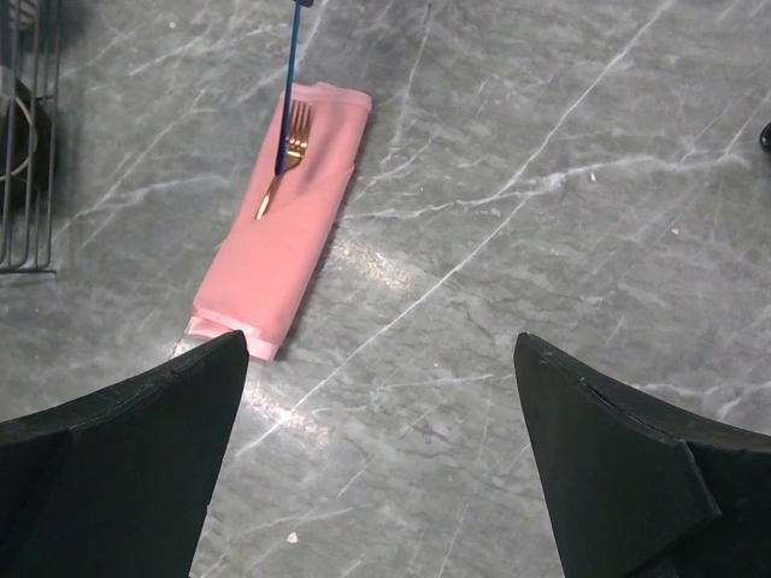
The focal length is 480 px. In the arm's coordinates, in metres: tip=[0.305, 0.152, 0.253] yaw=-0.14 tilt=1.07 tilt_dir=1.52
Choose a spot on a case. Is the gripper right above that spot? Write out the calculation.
Case: pixel (283, 230)
Where the gripper would land: (439, 363)
Offset right in the picture: about -0.129 m
Offset up in the picture: about 0.112 m
Picture right, in the arm's axes = (cos(yaw), sin(yaw)) = (cos(-0.14), sin(-0.14)) = (0.990, -0.140)
Picture up, in the arm's axes = (-sin(yaw), cos(yaw)) = (0.140, 0.990)
Move = offset right * picture right + offset up * picture up = -0.129 * (0.990, -0.140) + 0.112 * (0.140, 0.990) = (-0.112, 0.129) m
Goal = tip + move = (0.305, 0.152) + (-0.112, 0.129) = (0.193, 0.281) m
Length of the move = sqrt((-0.112)^2 + 0.129^2) = 0.171 m
Lined up (within 0.02 m)? 0.171 >= 0.02, so no
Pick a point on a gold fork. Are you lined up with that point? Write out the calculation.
Gold fork: pixel (294, 139)
Where the gripper would land: (439, 363)
Offset right in the picture: about -0.124 m
Offset up in the picture: about 0.197 m
Picture right, in the arm's axes = (cos(yaw), sin(yaw)) = (cos(-0.14), sin(-0.14)) = (0.990, -0.140)
Picture up, in the arm's axes = (-sin(yaw), cos(yaw)) = (0.140, 0.990)
Move = offset right * picture right + offset up * picture up = -0.124 * (0.990, -0.140) + 0.197 * (0.140, 0.990) = (-0.095, 0.212) m
Goal = tip + move = (0.305, 0.152) + (-0.095, 0.212) = (0.210, 0.364) m
Length of the move = sqrt((-0.095)^2 + 0.212^2) = 0.232 m
Lined up (within 0.02 m)? 0.232 >= 0.02, so no
